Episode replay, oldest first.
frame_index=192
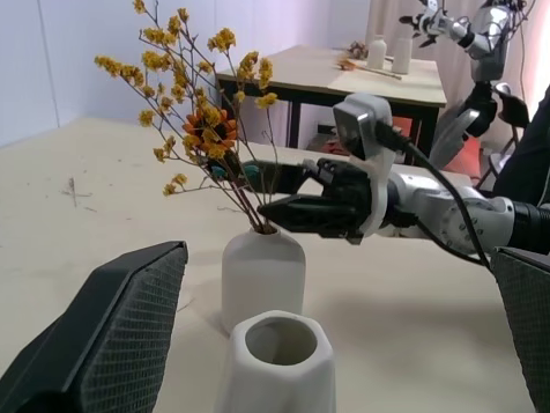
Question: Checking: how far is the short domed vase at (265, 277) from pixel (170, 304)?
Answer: ~281 mm

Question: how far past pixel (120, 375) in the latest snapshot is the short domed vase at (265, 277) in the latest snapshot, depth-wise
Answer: ~305 mm

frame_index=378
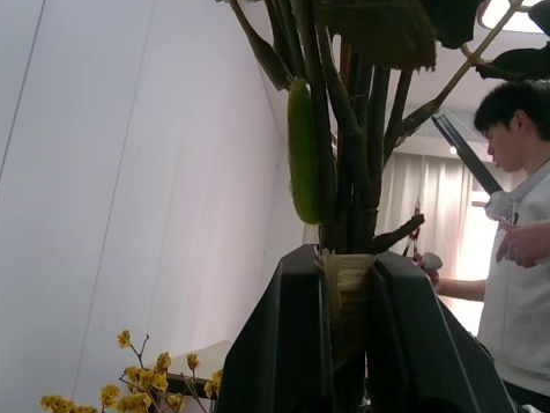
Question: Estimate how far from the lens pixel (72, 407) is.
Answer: ~246 mm

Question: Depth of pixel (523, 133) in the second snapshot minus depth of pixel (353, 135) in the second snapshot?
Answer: ~1055 mm

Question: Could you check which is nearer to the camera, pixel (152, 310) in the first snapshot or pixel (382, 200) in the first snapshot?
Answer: pixel (152, 310) in the first snapshot

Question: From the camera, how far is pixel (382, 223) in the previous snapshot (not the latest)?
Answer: ~407 mm

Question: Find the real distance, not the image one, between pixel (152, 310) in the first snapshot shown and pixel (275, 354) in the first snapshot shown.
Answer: ~122 mm

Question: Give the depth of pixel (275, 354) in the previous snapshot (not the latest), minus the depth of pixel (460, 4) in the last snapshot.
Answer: 104 mm

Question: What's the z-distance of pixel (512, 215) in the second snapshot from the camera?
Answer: ~1115 mm

